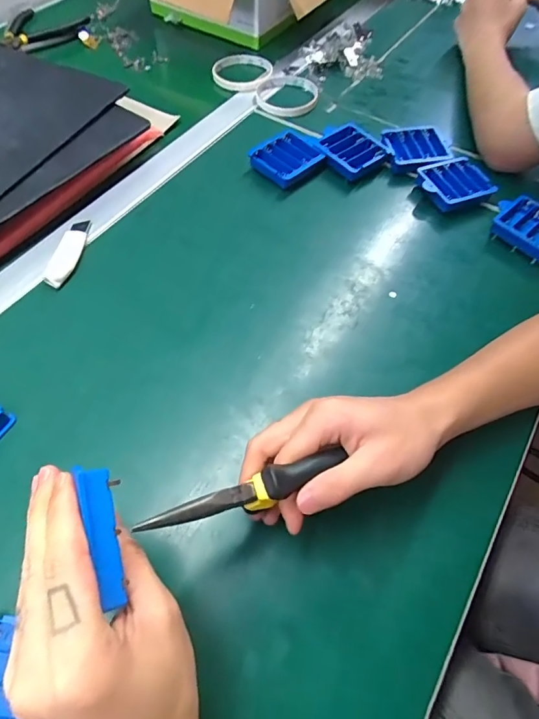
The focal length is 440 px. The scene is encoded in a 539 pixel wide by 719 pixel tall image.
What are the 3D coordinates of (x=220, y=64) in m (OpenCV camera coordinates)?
(-0.068, -0.410, 0.614)

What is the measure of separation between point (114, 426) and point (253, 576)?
157 millimetres

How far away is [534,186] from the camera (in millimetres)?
481

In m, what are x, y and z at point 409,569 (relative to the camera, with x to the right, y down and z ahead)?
(0.097, 0.145, 0.306)

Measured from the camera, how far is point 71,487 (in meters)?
0.208

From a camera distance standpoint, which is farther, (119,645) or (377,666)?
(377,666)

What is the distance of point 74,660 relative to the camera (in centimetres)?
17.0

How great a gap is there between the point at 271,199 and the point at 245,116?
153 millimetres

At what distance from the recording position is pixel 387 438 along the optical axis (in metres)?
0.266

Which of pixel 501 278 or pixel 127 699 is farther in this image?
pixel 501 278

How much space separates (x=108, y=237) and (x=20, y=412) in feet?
0.630

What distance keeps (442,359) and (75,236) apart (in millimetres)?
373

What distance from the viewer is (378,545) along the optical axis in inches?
12.20

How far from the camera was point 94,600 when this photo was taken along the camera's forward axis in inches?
7.28

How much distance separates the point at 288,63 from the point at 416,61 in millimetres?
170

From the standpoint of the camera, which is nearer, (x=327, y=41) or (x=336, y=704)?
(x=336, y=704)

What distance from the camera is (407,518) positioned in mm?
316

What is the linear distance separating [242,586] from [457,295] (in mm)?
312

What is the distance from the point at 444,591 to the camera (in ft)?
0.992

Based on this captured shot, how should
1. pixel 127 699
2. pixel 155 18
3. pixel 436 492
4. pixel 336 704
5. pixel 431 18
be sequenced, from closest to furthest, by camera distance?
pixel 127 699
pixel 336 704
pixel 436 492
pixel 431 18
pixel 155 18

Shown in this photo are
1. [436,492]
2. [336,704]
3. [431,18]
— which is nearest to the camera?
[336,704]

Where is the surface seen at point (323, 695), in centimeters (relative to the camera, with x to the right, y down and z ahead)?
(3.2, 20.0, 26.3)

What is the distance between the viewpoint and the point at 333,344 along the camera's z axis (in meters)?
0.394
